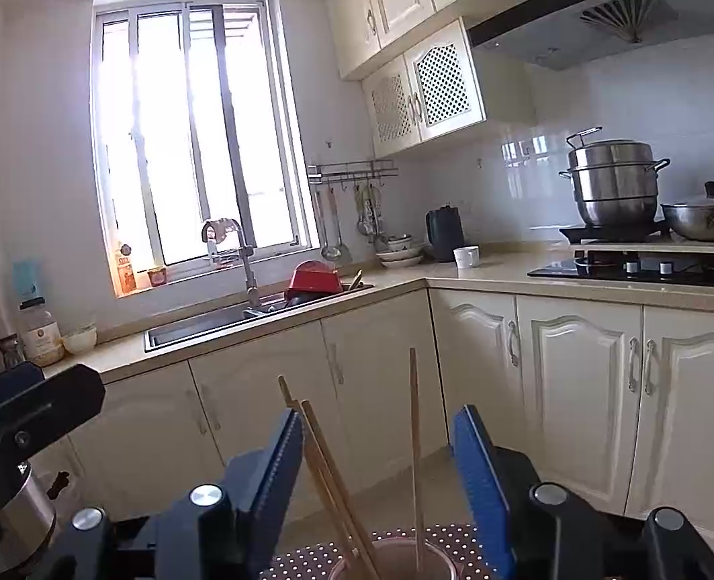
range to the surface at 247,314 (meters):
1.47
range to the surface at 483,356 (meters):
1.33
range to the surface at 423,166 (meters):
2.17
range to the surface at 320,178 (meters):
1.89
range to the surface at 500,522 (meters):
0.07
